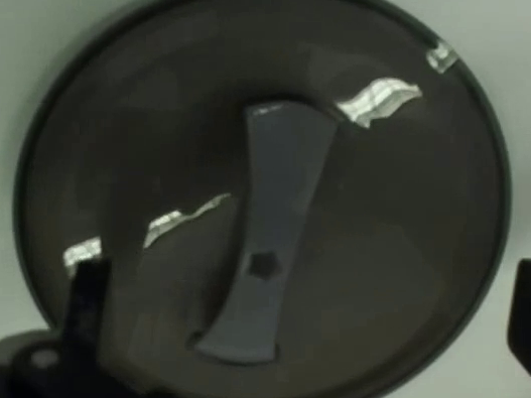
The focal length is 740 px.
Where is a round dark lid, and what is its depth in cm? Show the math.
Position in the image: (265, 154)
Opposite edges: (45, 107), (486, 286)
Size in the image = sqrt((486 - 45)**2 + (286 - 107)**2) = 476 px
Real size ~ 11.2 cm
Depth = focal length * real size / size in the image = 740 * 11.2 / 476 = 17.4 cm
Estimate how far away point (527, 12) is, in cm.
15.5
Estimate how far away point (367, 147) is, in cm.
16.3
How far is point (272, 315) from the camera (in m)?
0.17
